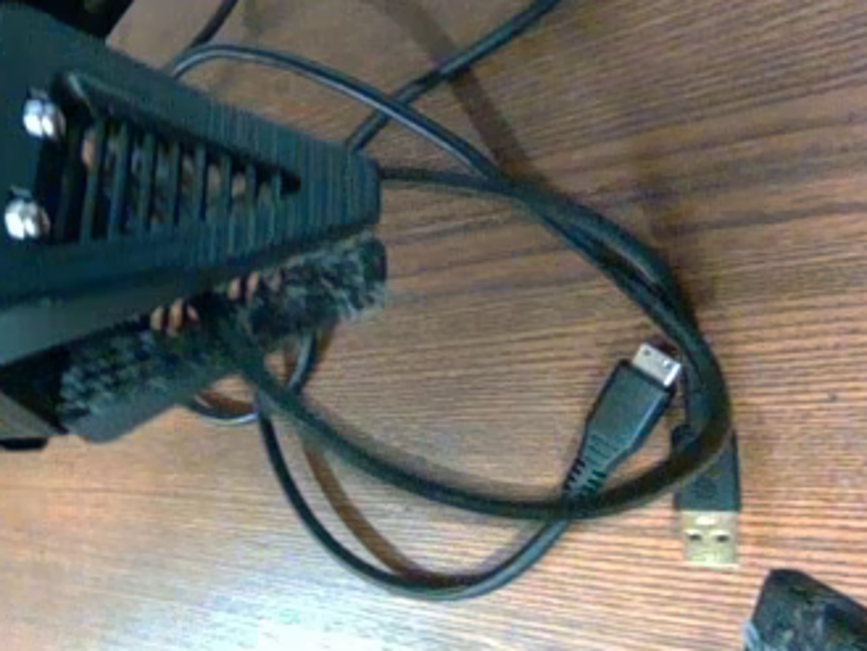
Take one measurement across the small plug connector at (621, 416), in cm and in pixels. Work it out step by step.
Actual size ≈ 4.6 cm
Edge pixels: (568, 497), (663, 354)
Size in the image = √((663 - 568)² + (497 - 354)²) = 172 px
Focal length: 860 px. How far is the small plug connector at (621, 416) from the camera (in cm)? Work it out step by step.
Distance = focal length × actual size / size in the image = 860 × 4.6 / 172 = 23.0 cm
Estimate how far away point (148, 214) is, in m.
0.154
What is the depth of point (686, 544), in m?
0.213
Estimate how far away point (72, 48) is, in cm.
15.7
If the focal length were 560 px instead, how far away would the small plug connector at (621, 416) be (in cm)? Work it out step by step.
Distance = focal length × actual size / size in the image = 560 × 4.6 / 172 = 15.0 cm
